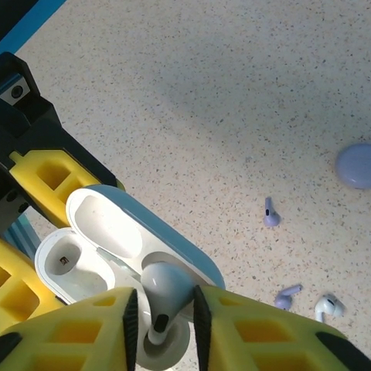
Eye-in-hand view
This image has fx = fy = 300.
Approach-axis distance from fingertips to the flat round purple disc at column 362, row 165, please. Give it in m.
0.220m
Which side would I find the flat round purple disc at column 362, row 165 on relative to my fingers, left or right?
Right
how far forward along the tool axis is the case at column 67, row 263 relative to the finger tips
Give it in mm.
15mm
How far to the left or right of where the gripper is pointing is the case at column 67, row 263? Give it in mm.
34mm to the left
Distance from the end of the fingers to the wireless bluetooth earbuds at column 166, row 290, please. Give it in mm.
7mm
